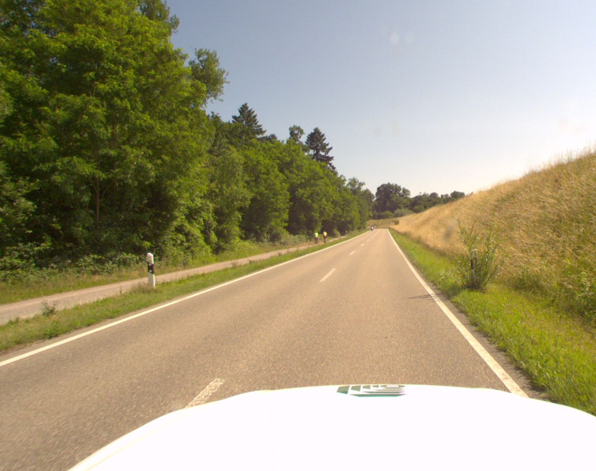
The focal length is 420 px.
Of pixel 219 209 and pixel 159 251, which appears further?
pixel 219 209

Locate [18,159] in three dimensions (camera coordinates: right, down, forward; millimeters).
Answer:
(-9110, -2543, 15661)

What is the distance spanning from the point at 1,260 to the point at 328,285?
1095 centimetres

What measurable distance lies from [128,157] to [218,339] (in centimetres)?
1335

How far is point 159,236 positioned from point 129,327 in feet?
52.5

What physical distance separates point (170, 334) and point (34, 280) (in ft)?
36.2

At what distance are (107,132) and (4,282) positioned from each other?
19.4 ft

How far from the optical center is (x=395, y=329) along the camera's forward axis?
616cm

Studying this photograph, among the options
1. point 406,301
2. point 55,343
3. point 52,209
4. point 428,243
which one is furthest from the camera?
point 428,243

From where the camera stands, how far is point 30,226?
16.7m

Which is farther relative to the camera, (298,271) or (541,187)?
(541,187)

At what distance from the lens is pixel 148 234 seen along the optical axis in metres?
21.2

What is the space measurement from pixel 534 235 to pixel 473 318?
23.1 feet

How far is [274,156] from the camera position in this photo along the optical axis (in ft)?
171

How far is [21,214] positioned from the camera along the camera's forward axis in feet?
50.8

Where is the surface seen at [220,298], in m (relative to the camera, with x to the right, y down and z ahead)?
(-1.66, 1.40, 9.94)

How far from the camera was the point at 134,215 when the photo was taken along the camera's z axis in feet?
68.4

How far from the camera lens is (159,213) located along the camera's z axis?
22.2m

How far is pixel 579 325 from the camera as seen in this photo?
551 centimetres

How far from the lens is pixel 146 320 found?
7.78 m

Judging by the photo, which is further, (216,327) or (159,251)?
(159,251)

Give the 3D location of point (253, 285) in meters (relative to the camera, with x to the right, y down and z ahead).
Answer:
(-1.12, 1.37, 12.03)

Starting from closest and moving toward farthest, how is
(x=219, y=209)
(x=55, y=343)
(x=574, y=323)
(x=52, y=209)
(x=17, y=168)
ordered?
1. (x=574, y=323)
2. (x=55, y=343)
3. (x=17, y=168)
4. (x=52, y=209)
5. (x=219, y=209)
